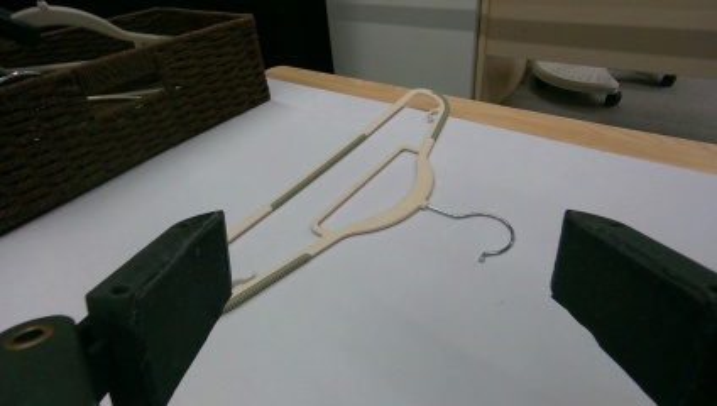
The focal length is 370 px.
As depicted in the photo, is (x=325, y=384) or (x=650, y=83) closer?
(x=325, y=384)

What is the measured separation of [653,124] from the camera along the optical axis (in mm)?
1482

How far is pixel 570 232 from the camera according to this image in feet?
0.285

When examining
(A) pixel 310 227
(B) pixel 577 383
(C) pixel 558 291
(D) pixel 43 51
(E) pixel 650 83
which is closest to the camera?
(C) pixel 558 291

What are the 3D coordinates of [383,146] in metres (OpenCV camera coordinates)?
(0.028, -0.063, 0.414)

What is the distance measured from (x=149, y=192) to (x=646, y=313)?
1.409 ft

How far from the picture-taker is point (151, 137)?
439 mm

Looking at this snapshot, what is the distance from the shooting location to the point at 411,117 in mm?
460

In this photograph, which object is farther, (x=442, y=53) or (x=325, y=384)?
(x=442, y=53)

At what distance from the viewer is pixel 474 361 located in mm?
214

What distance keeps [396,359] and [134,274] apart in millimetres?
187

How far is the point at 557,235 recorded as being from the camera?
0.922 feet

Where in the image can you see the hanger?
(372, 181)

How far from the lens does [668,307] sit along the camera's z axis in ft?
0.209

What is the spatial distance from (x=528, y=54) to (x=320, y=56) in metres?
0.834

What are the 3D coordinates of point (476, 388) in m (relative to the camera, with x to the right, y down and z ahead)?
(0.065, 0.103, 0.202)

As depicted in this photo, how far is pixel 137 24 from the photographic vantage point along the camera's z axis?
60.2cm

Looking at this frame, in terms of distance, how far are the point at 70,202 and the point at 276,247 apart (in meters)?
0.263
